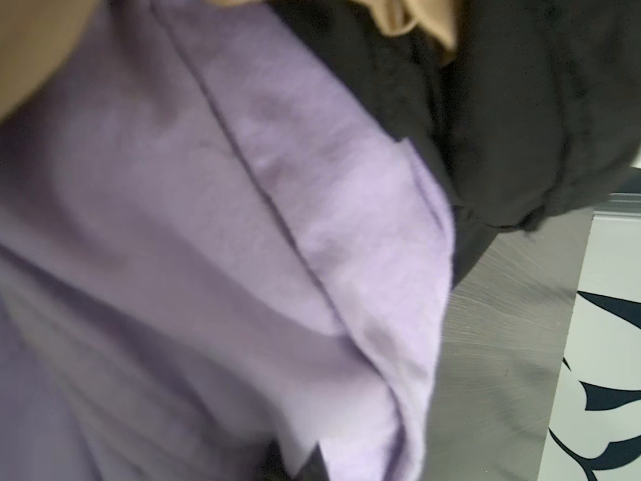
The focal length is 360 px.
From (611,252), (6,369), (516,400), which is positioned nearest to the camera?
(6,369)

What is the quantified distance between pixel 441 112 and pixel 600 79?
0.042 meters

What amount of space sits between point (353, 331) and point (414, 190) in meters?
0.039

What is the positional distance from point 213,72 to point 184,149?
15mm

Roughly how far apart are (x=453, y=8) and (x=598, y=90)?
0.156ft

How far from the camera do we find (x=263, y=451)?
0.277 ft

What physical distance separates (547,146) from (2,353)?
147 millimetres

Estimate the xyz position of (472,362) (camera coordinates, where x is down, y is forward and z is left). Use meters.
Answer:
(0.100, 0.324, -0.131)

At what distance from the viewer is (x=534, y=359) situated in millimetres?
497

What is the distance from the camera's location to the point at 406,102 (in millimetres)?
91

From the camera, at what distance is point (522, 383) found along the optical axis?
18.13 inches

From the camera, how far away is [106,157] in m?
0.065

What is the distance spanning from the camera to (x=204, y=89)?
0.071 meters

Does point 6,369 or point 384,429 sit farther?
point 384,429

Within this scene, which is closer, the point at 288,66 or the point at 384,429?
the point at 288,66

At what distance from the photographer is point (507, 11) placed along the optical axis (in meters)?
0.088

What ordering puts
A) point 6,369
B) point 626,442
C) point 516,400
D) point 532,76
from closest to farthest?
point 6,369
point 532,76
point 516,400
point 626,442

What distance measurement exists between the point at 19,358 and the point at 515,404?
50.8 cm

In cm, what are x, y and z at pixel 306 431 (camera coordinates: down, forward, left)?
(4.1, 8.1, 0.3)

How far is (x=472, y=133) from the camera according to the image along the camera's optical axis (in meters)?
0.102

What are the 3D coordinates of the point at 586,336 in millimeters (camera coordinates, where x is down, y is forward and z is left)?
(159, 673, -462)

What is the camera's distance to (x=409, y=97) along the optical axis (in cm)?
9.1
